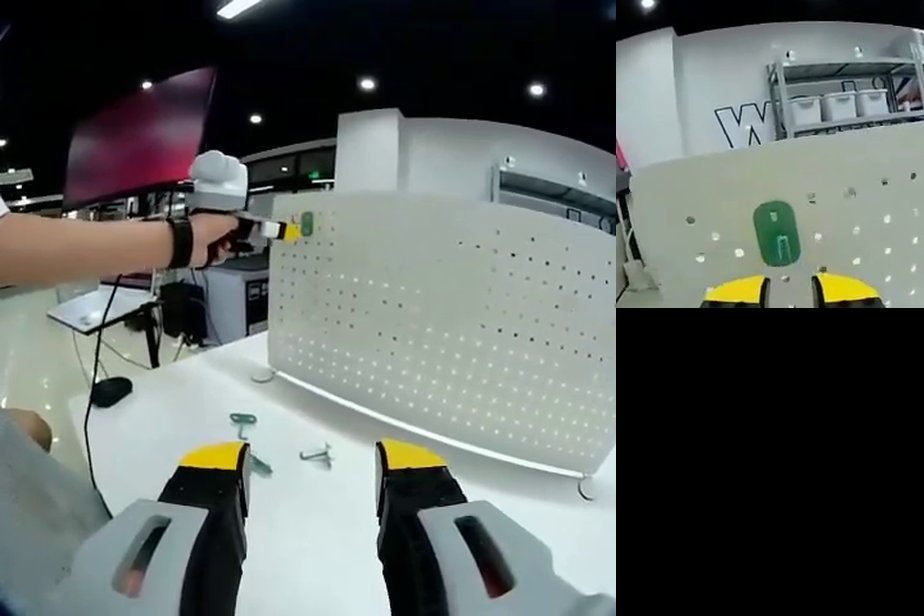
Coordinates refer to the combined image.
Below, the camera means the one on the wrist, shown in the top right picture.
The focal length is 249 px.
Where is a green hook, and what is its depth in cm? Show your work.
Pixel: (777, 233)
Edges: (756, 238), (797, 229)
Apparent size = √((797 − 756)² + (238 − 229)²) = 42 px
True size ≈ 2.6 cm
Distance from the camera = focal length × true size / apparent size = 249 × 2.6 / 42 = 15.4 cm
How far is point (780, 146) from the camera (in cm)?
14.7
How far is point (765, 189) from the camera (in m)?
0.147
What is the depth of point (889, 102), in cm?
278.2
